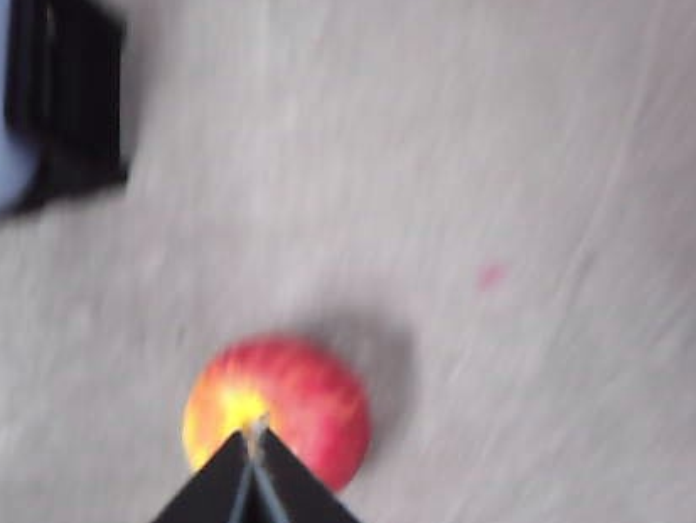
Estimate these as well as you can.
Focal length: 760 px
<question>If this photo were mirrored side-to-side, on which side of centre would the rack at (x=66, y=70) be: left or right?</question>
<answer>right</answer>
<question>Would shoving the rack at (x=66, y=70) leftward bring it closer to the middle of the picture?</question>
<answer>no</answer>
